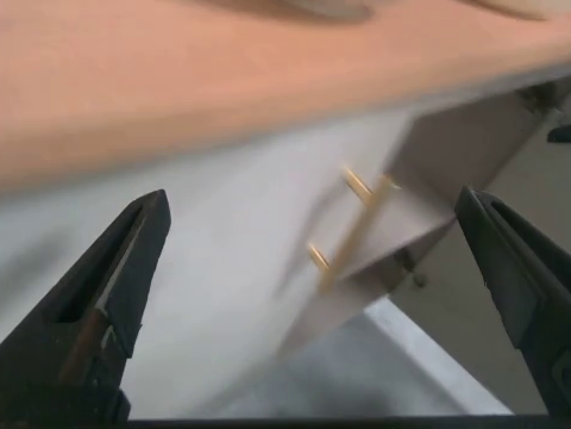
Taking depth into account, the spot at pixel (x=515, y=172) and the spot at pixel (x=61, y=38) are 64.9 cm apart.
Measured from the camera, the spot at pixel (x=227, y=38) is 15.7 cm away.
The real-world distance between the spot at pixel (x=421, y=285) and the spot at pixel (x=554, y=106) is approximately 43.8 cm.
As far as I can tell, the spot at pixel (x=515, y=172) is 60.9 cm from the camera.
